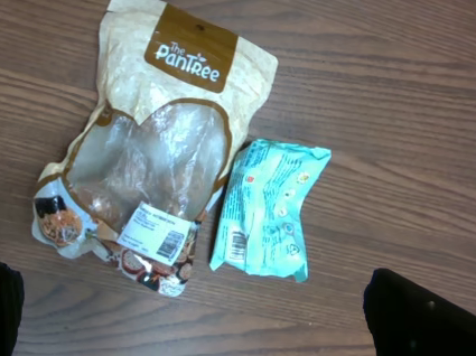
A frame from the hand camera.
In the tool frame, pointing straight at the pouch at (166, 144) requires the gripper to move down.
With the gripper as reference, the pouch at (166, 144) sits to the left.
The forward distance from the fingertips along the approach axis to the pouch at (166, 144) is 7 in.
